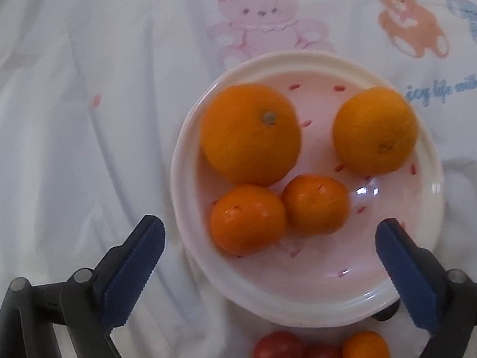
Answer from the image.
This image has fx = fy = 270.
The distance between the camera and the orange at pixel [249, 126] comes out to 13.9 centimetres.
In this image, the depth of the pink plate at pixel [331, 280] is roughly 16.1 centimetres.
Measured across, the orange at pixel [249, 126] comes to 5.8 centimetres.
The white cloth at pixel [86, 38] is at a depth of 18.6 centimetres.
